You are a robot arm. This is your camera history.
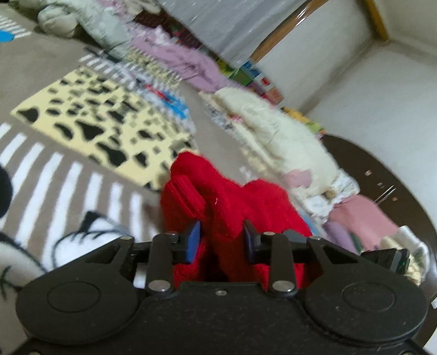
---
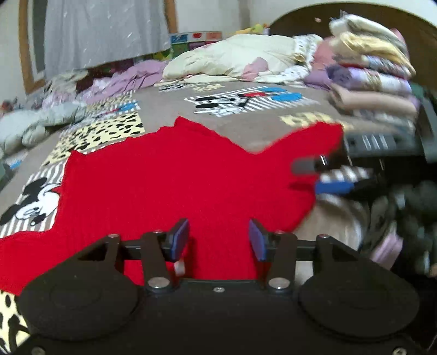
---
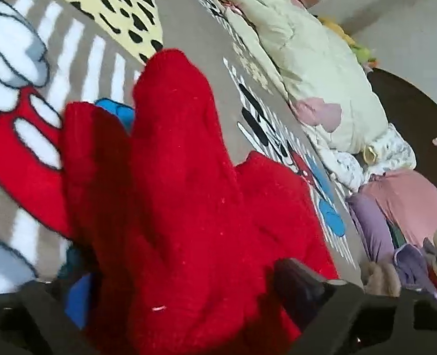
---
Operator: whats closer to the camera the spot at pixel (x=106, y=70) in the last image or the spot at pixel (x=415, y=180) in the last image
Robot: the spot at pixel (x=106, y=70) in the last image
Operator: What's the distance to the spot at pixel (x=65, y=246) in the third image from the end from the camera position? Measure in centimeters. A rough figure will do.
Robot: 11 centimeters
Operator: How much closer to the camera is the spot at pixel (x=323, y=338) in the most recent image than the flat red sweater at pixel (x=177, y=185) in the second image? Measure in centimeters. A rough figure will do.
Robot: 17 centimeters
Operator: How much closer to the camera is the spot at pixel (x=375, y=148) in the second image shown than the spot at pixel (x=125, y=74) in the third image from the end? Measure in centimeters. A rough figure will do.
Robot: 33 centimeters
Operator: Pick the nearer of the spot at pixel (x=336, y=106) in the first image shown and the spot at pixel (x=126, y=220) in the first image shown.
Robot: the spot at pixel (x=126, y=220) in the first image shown
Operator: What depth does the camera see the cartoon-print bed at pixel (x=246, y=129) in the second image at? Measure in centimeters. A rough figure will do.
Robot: 40 centimeters
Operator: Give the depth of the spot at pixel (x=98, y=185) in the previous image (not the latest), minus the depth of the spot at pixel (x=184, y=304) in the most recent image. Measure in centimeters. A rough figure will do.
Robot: 15 centimeters
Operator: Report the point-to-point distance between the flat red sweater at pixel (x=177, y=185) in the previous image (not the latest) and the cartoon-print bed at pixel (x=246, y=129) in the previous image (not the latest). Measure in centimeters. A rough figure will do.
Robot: 22 centimeters
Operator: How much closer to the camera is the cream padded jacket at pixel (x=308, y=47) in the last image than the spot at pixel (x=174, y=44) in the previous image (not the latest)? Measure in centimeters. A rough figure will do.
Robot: 57 centimeters
